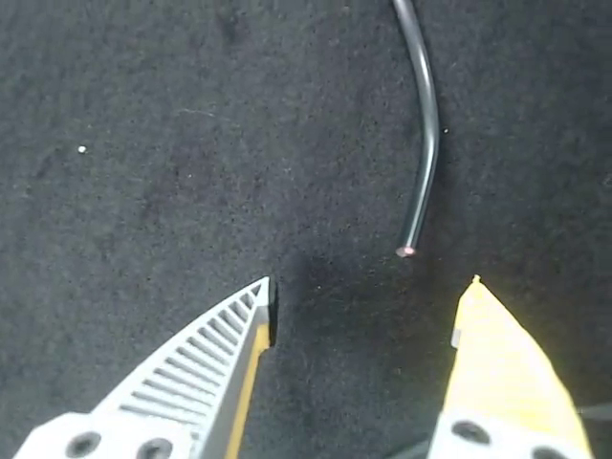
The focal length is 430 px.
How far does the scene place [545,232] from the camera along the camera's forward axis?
121 millimetres

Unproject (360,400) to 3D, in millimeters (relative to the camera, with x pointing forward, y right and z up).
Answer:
(129, 19, -52)

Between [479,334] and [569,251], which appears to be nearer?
[479,334]

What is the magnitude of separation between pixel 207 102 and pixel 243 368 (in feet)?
0.252

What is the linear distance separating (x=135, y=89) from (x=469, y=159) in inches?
3.93

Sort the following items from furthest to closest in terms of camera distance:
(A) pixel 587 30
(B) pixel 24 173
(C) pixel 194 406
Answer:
1. (B) pixel 24 173
2. (A) pixel 587 30
3. (C) pixel 194 406

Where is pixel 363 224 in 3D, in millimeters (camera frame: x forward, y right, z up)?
(126, 20, 0)

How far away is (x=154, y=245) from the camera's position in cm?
13.4

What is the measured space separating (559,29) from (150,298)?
0.140 m

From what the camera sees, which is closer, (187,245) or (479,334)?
(479,334)

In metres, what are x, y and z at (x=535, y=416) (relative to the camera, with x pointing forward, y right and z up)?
(0.074, 0.041, -0.033)

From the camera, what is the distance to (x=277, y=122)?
4.99 inches

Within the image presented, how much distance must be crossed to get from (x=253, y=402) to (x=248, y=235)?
5.1cm

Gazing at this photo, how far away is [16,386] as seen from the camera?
143 millimetres

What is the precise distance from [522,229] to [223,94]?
93 millimetres

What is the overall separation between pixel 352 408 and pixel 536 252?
6.9 centimetres

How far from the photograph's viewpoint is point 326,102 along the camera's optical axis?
125 millimetres

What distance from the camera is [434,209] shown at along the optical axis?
0.123m

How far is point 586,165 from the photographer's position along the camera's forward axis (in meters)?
0.118

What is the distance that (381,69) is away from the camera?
12.3 cm

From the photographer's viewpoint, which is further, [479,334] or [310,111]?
[310,111]

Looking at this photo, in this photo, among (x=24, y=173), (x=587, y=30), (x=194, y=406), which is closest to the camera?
(x=194, y=406)

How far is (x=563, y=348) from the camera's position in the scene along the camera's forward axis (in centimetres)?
12.2
